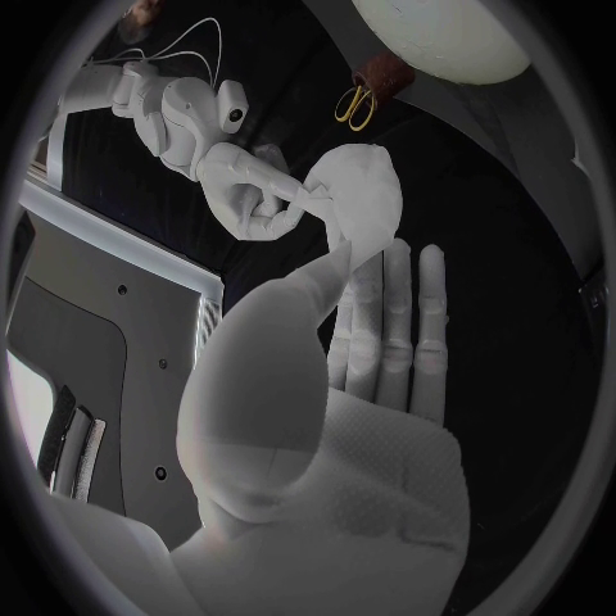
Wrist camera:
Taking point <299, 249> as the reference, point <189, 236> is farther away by 347 millimetres.
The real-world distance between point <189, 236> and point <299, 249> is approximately 1079 millimetres.
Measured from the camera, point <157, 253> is 1179 millimetres away.
